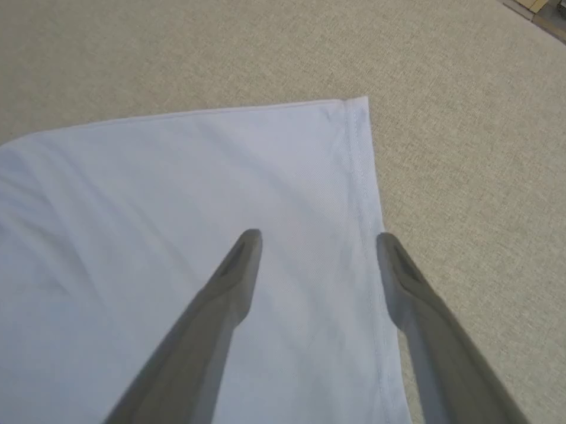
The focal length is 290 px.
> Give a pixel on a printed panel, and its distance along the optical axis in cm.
I don't see the printed panel anywhere in the frame.
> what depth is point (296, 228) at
about 20.6 cm
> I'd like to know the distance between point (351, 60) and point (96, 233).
about 22.7 cm
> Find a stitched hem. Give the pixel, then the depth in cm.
(365, 177), 20.7 cm
